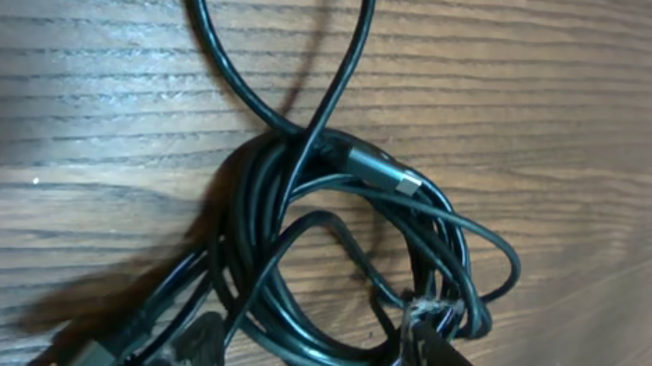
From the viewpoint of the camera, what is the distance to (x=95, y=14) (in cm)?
13.0

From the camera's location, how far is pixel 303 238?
18.3 cm

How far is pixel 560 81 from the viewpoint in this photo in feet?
0.888

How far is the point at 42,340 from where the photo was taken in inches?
5.33

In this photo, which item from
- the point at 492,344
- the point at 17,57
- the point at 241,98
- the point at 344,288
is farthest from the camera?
the point at 492,344

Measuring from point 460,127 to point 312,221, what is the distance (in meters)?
0.102

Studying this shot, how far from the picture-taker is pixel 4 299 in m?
0.128

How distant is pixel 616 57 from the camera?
0.304 meters

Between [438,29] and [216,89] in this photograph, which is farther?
[438,29]

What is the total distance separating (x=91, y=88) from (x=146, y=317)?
7.3 centimetres

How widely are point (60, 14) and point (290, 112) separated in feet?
0.260

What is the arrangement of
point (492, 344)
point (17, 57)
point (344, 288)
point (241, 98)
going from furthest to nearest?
point (492, 344), point (344, 288), point (241, 98), point (17, 57)

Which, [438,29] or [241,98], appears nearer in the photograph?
[241,98]

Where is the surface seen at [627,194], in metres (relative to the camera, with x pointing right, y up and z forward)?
(0.229, -0.008, 0.345)

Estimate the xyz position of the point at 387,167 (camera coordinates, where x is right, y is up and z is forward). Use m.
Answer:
(0.022, 0.005, 0.161)

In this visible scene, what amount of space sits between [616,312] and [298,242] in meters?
0.318

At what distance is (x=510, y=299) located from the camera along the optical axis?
277mm

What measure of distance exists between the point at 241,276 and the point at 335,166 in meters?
0.050

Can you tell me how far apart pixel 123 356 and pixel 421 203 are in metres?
0.113

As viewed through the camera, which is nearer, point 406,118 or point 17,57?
point 17,57

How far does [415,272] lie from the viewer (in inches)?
7.83

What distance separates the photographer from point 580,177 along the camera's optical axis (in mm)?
301

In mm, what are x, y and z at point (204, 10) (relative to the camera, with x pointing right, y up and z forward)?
(-39, 55, 143)
